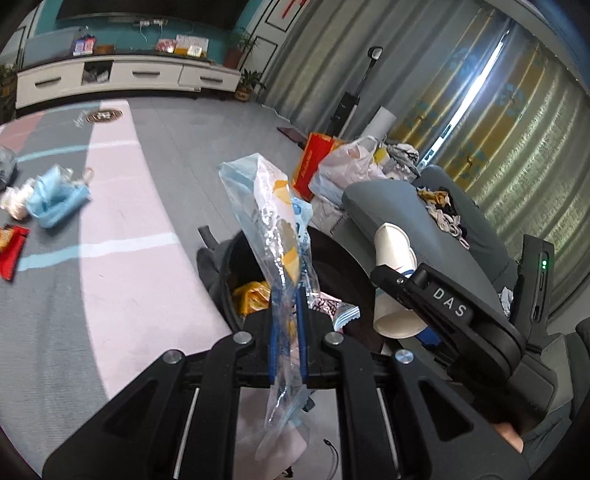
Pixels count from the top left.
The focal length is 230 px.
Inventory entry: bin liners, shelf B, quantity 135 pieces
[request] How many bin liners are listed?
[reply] The entry lists 135 pieces.
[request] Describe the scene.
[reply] A gripper holds a clear plastic wrapper over a dark bin in a living room, with a white paper cup near the bin's rim. To the left is a table with a striped cloth and a few crumpled items on it. A white TV cabinet, long curtains and a grey sofa with bags and clothes are in the background.
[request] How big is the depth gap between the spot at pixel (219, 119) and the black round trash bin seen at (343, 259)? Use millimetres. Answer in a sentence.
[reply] The depth of the spot at pixel (219, 119) exceeds that of the black round trash bin seen at (343, 259) by 1219 mm.
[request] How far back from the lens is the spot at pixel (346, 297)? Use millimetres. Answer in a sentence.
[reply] The estimated depth of the spot at pixel (346, 297) from the camera is 343 mm.
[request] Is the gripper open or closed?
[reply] It is closed on a clear plastic wrapper.
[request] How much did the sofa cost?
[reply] I can't tell the sofa's price from a photo.
